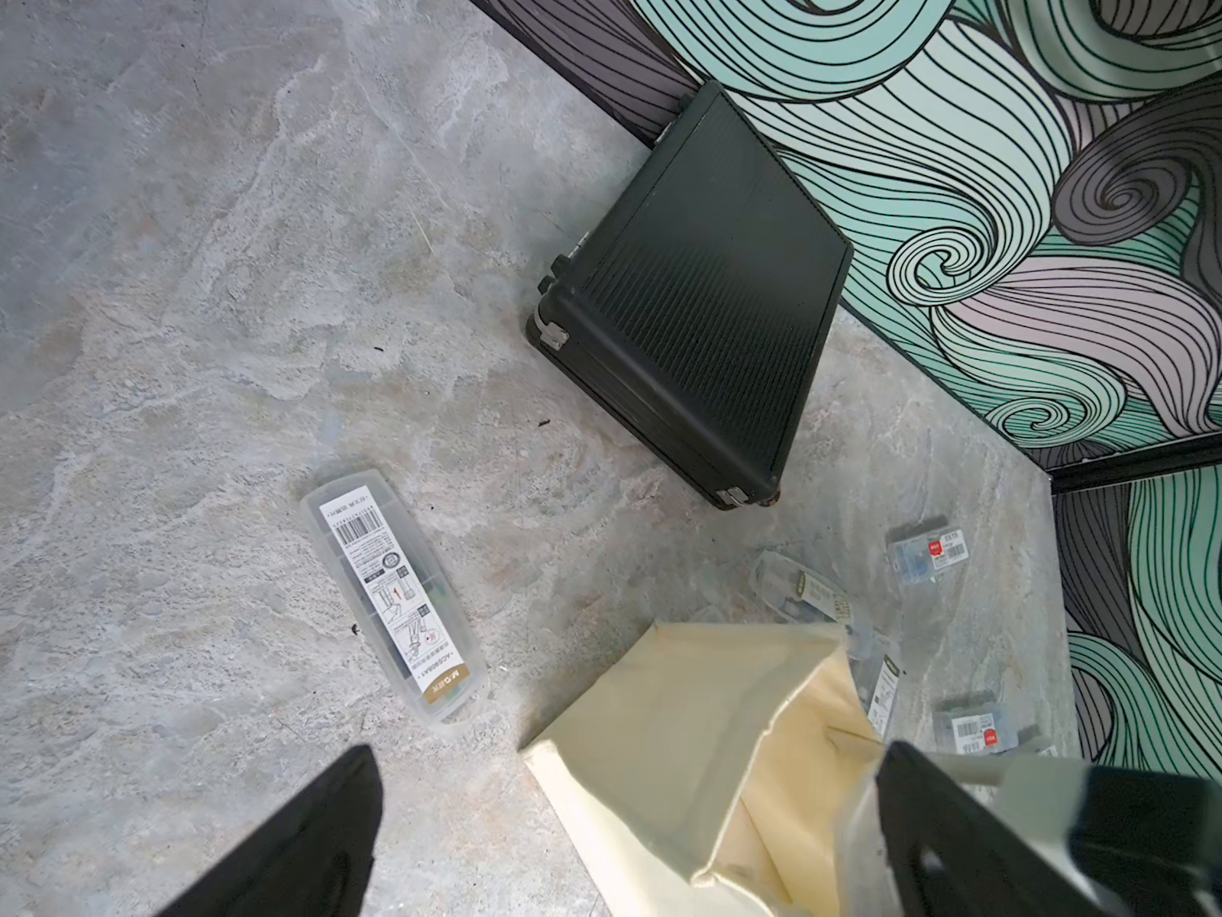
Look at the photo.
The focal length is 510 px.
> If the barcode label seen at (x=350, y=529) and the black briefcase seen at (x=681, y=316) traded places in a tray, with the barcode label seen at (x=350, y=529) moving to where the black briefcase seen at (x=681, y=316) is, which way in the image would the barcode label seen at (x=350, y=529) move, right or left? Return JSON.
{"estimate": "right"}
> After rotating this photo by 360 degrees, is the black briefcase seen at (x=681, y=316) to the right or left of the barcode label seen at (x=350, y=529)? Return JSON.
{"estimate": "right"}
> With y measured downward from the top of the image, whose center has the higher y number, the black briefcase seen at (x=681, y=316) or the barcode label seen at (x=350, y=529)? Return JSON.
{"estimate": "the barcode label"}
